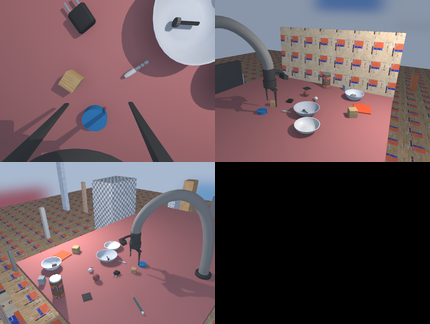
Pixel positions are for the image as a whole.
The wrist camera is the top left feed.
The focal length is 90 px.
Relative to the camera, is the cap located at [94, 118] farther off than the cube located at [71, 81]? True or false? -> true
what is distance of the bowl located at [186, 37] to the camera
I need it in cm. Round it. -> 17
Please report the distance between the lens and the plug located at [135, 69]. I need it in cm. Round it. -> 18
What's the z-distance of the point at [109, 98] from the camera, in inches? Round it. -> 8
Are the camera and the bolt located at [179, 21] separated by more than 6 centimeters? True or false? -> true
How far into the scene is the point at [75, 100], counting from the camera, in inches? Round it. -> 8
